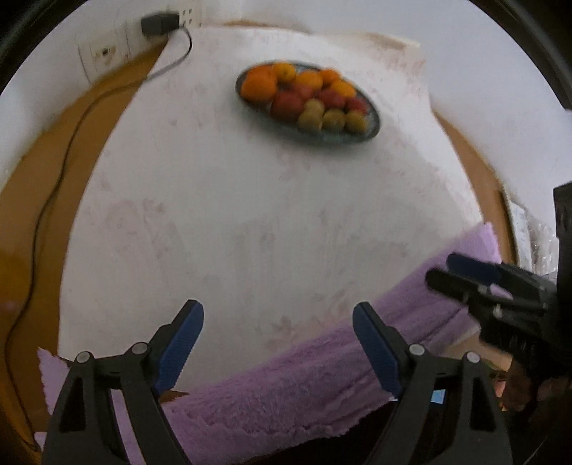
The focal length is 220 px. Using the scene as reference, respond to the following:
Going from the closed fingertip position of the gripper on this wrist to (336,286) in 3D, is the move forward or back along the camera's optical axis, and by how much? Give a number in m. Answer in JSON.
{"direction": "forward", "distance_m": 0.030}

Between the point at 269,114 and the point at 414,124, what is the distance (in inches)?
10.19

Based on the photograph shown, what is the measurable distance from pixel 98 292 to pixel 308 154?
0.220 m

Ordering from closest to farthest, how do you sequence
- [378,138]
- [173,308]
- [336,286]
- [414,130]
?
1. [173,308]
2. [336,286]
3. [378,138]
4. [414,130]

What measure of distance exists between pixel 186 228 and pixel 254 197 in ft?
0.190

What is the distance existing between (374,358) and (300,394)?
0.060 m

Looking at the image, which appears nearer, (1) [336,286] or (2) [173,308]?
(2) [173,308]

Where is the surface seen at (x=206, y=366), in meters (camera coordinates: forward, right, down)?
(0.126, -0.048, 0.083)

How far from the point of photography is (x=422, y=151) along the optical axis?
0.247m

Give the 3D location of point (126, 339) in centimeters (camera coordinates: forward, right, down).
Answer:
(11.9, -10.9, 6.9)

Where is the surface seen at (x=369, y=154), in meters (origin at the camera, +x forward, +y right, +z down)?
(0.215, 0.102, -0.099)

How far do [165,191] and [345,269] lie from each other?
15.9 centimetres

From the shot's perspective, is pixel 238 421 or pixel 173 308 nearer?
pixel 238 421

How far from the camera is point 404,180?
0.703 ft

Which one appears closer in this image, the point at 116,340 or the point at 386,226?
the point at 116,340

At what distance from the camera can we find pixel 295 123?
0.616 ft

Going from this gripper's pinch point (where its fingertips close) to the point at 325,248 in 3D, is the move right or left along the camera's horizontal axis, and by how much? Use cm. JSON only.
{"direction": "right", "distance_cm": 3.8}

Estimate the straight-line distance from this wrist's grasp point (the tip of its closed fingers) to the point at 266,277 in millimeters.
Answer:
27

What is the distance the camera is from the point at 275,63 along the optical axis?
7.73 inches

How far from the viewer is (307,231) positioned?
0.171m

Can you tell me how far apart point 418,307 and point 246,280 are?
146 mm

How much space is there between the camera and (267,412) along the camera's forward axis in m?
0.104

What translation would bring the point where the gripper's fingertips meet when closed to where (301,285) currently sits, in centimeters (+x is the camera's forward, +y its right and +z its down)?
(2.6, 1.8, -0.5)

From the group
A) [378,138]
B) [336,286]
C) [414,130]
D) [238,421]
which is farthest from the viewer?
[414,130]

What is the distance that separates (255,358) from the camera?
0.134 metres

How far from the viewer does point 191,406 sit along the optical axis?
0.324 ft

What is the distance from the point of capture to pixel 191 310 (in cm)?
9.8
